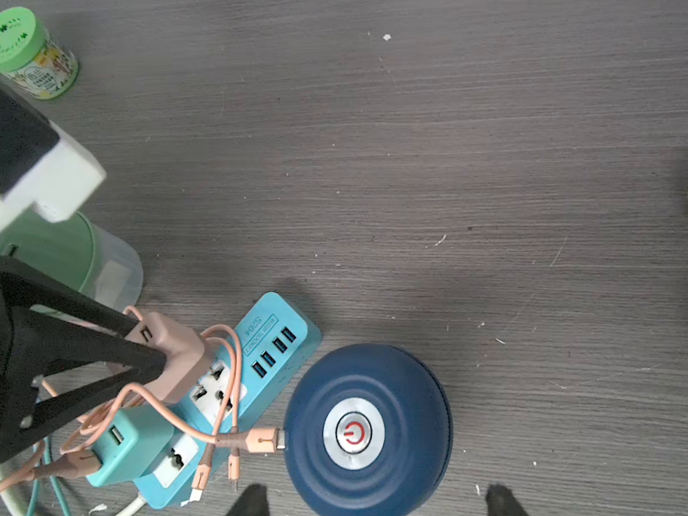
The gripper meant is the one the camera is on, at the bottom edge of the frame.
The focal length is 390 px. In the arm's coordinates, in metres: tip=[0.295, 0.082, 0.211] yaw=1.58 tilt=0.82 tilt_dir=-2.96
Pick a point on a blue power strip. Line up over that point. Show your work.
Blue power strip: at (280, 338)
Spot straight below the gripper: (431, 469)
Gap right in the image ~ -0.117 m
Gap up in the image ~ 0.073 m
Image right, in the arm's axes = (cos(yaw), sin(yaw)) = (cos(1.58), sin(1.58)) = (-0.009, 1.000)
Image up, in the arm's axes = (-sin(yaw), cos(yaw)) = (-1.000, -0.009)
Move = gap right * image right + gap up * image up = -0.117 * (-0.009, 1.000) + 0.073 * (-1.000, -0.009) = (-0.072, -0.118) m
New position = tip + move = (0.295, 0.082) + (-0.072, -0.118) = (0.223, -0.036) m
Distance to move = sqrt((-0.072)**2 + (-0.118)**2) = 0.138 m
Lined up before moving (within 0.02 m)? 0.138 >= 0.02, so no
